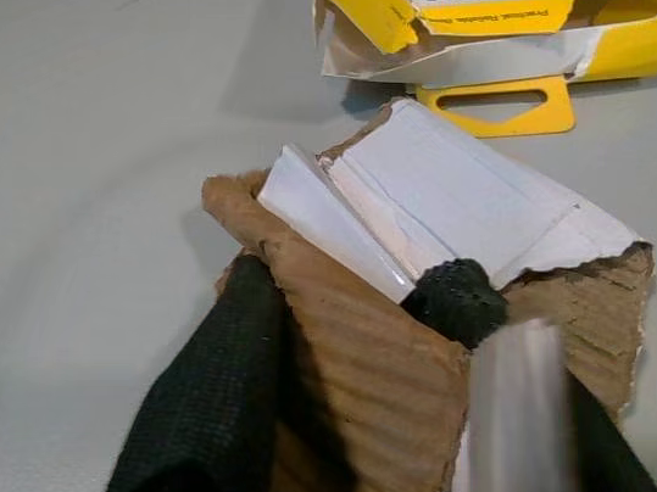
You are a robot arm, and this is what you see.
How far back is the spot at <572, 44> relative to the cardboard scrap located at <379, 320>, as seen by the camera, in inches?
The spot at <572, 44> is 2.3 inches farther back.
How far back is the spot at <438, 134> relative to the spot at <11, 458>, as seen by the camera, in inches?
The spot at <438, 134> is 1.3 inches farther back.
How far back is the spot at <574, 145> relative to the spot at <446, 262>, as seen by the camera, in inches?
The spot at <574, 145> is 1.3 inches farther back.
How far back is the spot at <406, 0> relative to the spot at <250, 365>, as seen by the camera, in inches?
The spot at <406, 0> is 2.7 inches farther back.
